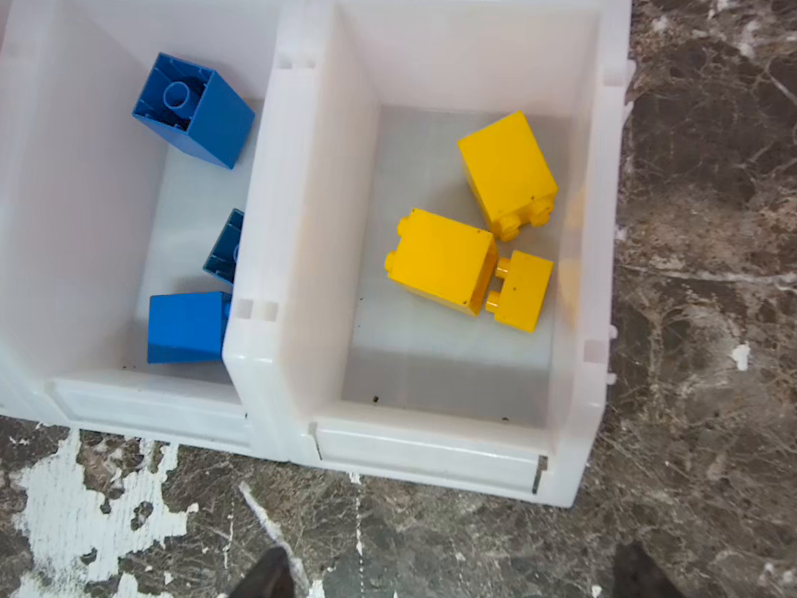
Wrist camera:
Query: Once the photo is flipped left to right, which side of the frame holds the blue lego @ x=188, y=107, left or right?
Result: right
Query: Putting the yellow lego @ x=505, y=166 and the blue lego @ x=188, y=107 in a lunchbox without changing their sideways order in the image, on which side does the yellow lego @ x=505, y=166 end up: left or right?
Result: right
Query: After turning the picture upside down, would the blue brick @ x=188, y=318 end up nearer the top edge than the yellow lego @ x=505, y=166?
Result: yes
Query: If the yellow lego @ x=505, y=166 were turned to face the blue brick @ x=188, y=318, would it be facing to the right or left in the photo?
Result: left
